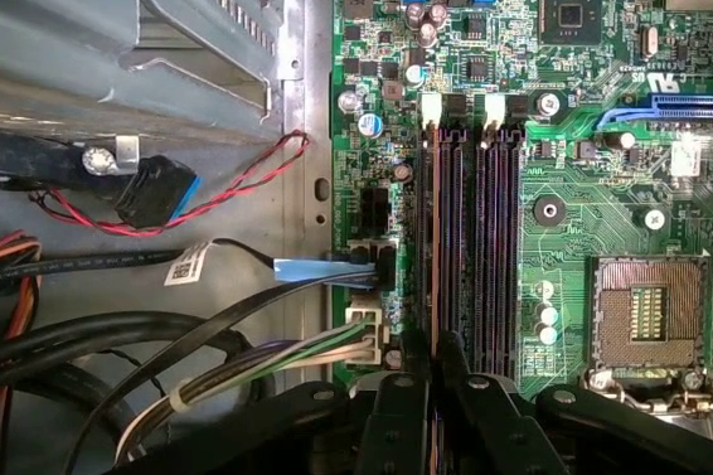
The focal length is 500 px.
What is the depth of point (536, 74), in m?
0.18
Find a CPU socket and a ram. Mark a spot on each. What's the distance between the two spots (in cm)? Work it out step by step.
CPU socket: at (648, 313), depth ~ 18.5 cm
Ram: at (435, 263), depth ~ 17.2 cm
Offset in the image plane ~ 8.3 cm
Depth offset = 18.5 - 17.2 = 1.3 cm
Total distance = sqrt(offset in the image plane**2 + depth offset**2) = sqrt(8.3**2 + 1.3**2) = 8.4 cm
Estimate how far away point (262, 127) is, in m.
0.16
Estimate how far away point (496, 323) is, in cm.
17.8
